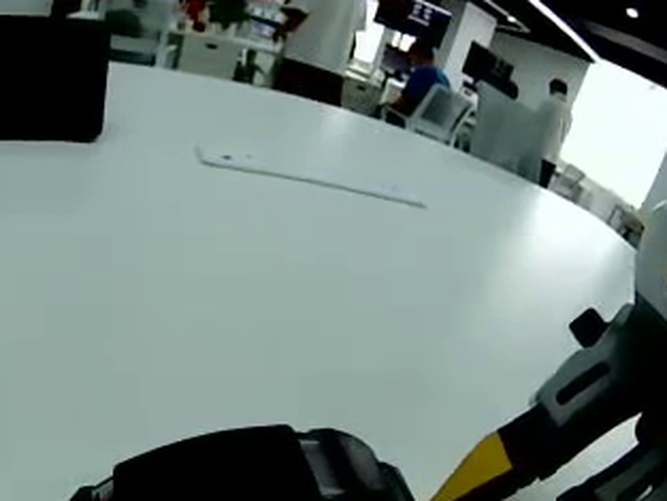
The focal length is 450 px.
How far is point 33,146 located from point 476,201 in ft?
2.110

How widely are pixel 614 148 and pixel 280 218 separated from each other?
19.966 feet

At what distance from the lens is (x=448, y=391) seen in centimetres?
25.8

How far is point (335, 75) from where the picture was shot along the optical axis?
9.452 feet

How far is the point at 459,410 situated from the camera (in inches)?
9.68

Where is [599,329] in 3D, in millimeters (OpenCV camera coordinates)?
(162, 42, 235)

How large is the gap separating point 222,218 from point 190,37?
3114 mm

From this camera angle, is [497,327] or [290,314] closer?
[290,314]

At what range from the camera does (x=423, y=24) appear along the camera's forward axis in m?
3.617

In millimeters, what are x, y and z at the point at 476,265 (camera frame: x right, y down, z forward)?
(152, 13, 463)

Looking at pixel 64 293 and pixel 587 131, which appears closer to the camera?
pixel 64 293

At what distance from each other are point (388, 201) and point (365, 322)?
0.270m

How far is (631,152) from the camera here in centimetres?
474.8

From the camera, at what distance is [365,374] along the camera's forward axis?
9.53 inches

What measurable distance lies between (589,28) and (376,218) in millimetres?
6371

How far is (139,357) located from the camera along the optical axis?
7.47 inches

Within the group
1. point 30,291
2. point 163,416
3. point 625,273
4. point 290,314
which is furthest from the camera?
point 625,273

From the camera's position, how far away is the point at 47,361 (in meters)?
0.164

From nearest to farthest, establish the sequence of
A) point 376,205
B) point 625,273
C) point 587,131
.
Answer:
1. point 376,205
2. point 625,273
3. point 587,131

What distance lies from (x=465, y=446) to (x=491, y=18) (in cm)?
741.4

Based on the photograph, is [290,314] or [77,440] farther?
[290,314]

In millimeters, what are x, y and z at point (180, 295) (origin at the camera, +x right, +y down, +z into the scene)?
(-85, 24, 240)

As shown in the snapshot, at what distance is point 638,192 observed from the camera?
15.227ft
